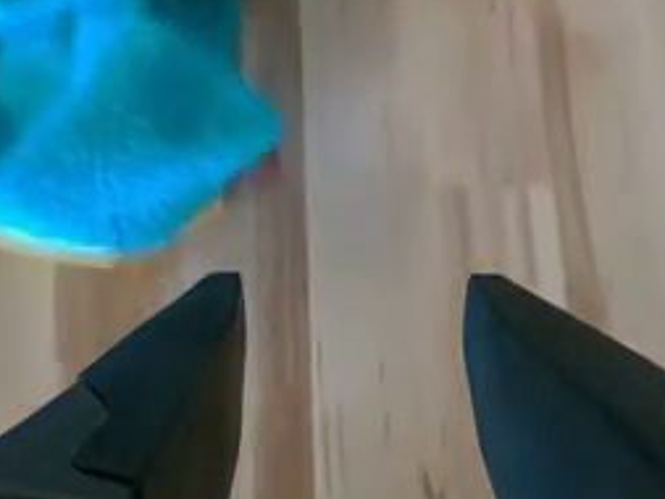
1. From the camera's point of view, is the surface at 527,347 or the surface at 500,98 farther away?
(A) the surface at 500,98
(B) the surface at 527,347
(A) the surface at 500,98
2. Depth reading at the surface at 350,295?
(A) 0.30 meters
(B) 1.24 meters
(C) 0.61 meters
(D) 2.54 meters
(A) 0.30 meters
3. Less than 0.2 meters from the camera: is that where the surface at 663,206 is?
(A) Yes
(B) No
(B) No
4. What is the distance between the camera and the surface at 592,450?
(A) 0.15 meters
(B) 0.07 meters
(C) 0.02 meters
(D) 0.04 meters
(B) 0.07 meters
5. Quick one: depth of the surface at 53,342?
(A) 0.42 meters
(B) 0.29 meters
(B) 0.29 meters
